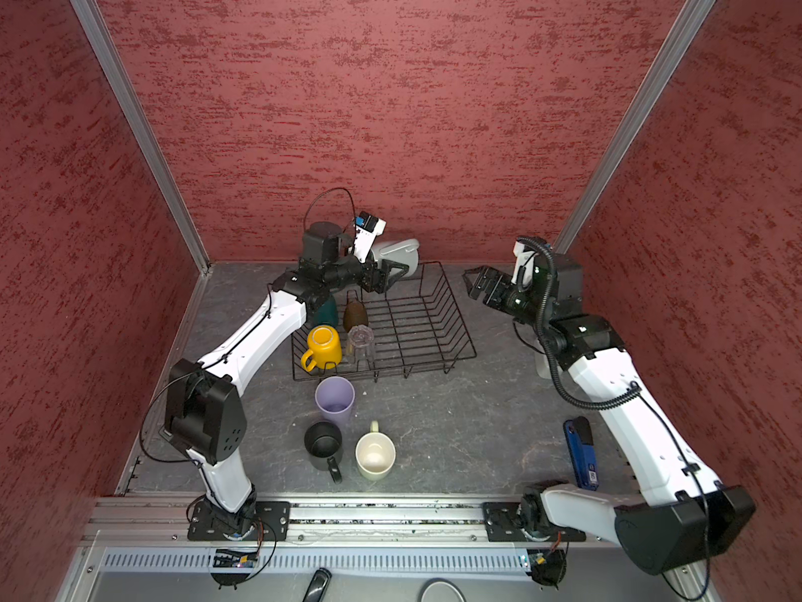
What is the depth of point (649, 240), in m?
0.860
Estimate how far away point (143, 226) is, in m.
0.937
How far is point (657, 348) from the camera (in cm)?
83.1
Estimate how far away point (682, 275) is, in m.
0.770
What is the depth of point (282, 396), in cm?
93.8
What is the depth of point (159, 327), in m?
1.013
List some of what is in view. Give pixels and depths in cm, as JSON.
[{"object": "lilac plastic cup", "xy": [335, 395], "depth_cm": 83.2}, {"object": "cream mug", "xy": [376, 453], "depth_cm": 82.7}, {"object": "black mug", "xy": [323, 441], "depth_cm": 84.2}]
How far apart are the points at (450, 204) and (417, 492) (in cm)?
77.6
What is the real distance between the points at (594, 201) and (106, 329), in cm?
131.6
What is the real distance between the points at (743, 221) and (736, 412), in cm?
34.2
